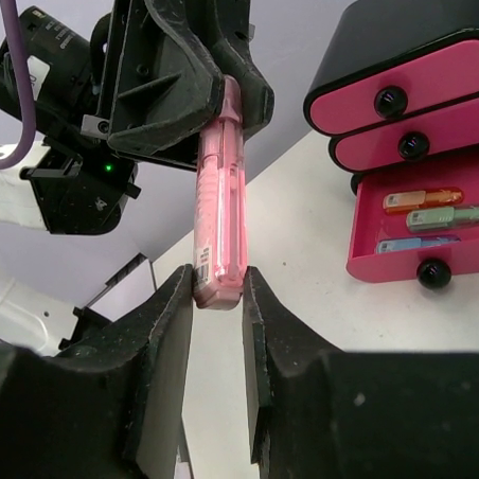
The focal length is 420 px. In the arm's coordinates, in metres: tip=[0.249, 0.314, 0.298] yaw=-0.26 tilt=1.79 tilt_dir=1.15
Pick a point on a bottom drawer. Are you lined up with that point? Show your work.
Bottom drawer: at (448, 248)
Going straight down, the gripper lands at: (219, 277)
Error right in the image ≈ 0.089 m
Error up in the image ≈ 0.184 m
Image right, in the arm's axes = (cos(yaw), sin(yaw)) = (cos(-0.26), sin(-0.26)) = (0.966, -0.257)
Image up, in the arm's axes = (-sin(yaw), cos(yaw)) = (0.257, 0.966)
Move = error right × image right + error up × image up = 0.089 × (0.966, -0.257) + 0.184 × (0.257, 0.966) = (0.133, 0.155) m
New position = tip + move = (0.249, 0.314) + (0.133, 0.155) = (0.382, 0.469) m
Length of the move = √(0.133² + 0.155²) = 0.204 m
Lined up (within 0.02 m)? 0.204 ≥ 0.02, so no
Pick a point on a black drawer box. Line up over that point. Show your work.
Black drawer box: at (438, 18)
Going straight down, the gripper lands at: (219, 277)
Error right in the image ≈ 0.175 m
Error up in the image ≈ 0.293 m
Image right, in the arm's axes = (cos(yaw), sin(yaw)) = (cos(-0.26), sin(-0.26)) = (0.966, -0.257)
Image up, in the arm's axes = (-sin(yaw), cos(yaw)) = (0.257, 0.966)
Move = error right × image right + error up × image up = 0.175 × (0.966, -0.257) + 0.293 × (0.257, 0.966) = (0.244, 0.238) m
New position = tip + move = (0.249, 0.314) + (0.244, 0.238) = (0.493, 0.552) m
Length of the move = √(0.244² + 0.238²) = 0.341 m
Lined up already (within 0.02 m)? 0.341 ≥ 0.02, so no
